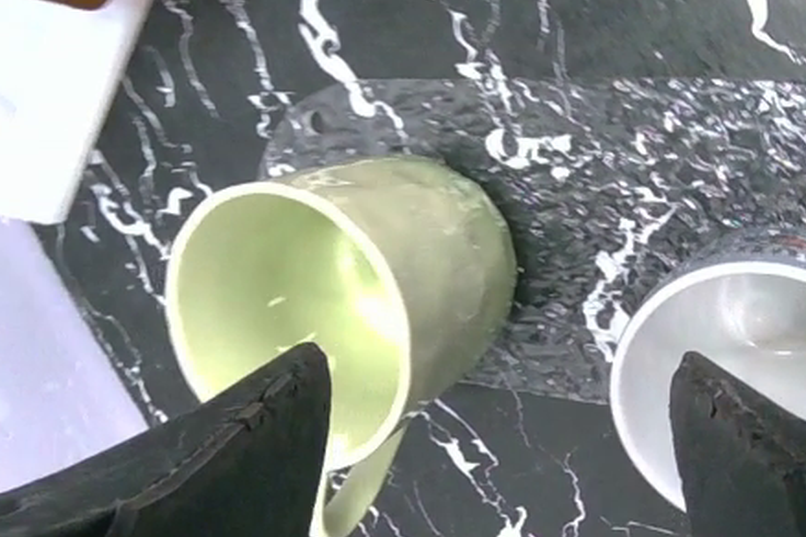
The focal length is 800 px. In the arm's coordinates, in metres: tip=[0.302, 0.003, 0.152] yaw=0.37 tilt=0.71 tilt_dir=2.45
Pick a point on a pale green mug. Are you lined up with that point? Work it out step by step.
Pale green mug: pixel (402, 289)
Going straight down, the gripper lands at: (658, 217)
Gap right in the picture ≈ -0.049 m
Gap up in the picture ≈ -0.007 m
Picture right, in the arm's axes = (cos(yaw), sin(yaw)) = (cos(0.37), sin(0.37)) = (0.932, 0.362)
Picture up, in the arm's axes = (-sin(yaw), cos(yaw)) = (-0.362, 0.932)
Move = gap right · picture right + gap up · picture up = -0.049 · (0.932, 0.362) + (-0.007) · (-0.362, 0.932) = (-0.043, -0.024) m
Goal = tip + move = (0.302, 0.003) + (-0.043, -0.024) = (0.259, -0.021) m
Length of the move = √((-0.043)² + (-0.024)²) = 0.049 m
Lined up (within 0.02 m)? 0.049 ≥ 0.02, so no
